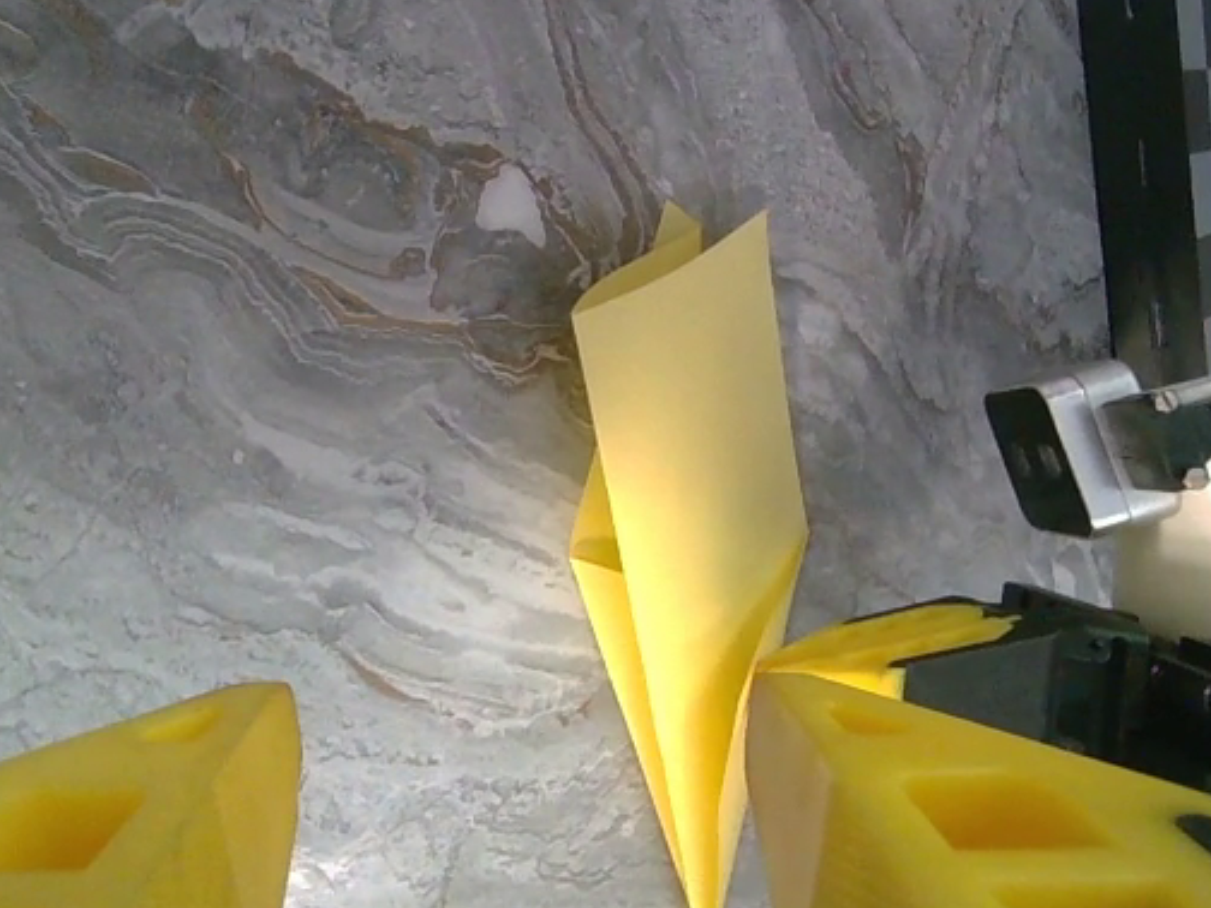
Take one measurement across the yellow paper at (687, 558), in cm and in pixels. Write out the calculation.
Actual size ~ 18.1 cm
Endpoints: (681, 879), (694, 224)
Size in the image = sqrt((694 - 681)**2 + (879 - 224)**2) = 655 px
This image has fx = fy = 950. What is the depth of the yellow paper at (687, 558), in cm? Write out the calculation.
Depth = focal length * actual size / size in the image = 950 * 18.1 / 655 = 26.3 cm
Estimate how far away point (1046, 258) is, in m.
0.430
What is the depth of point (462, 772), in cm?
21.6
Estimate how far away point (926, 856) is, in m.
0.059
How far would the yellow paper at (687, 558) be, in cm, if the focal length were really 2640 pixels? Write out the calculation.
Depth = focal length * actual size / size in the image = 2640 * 18.1 / 655 = 73.0 cm
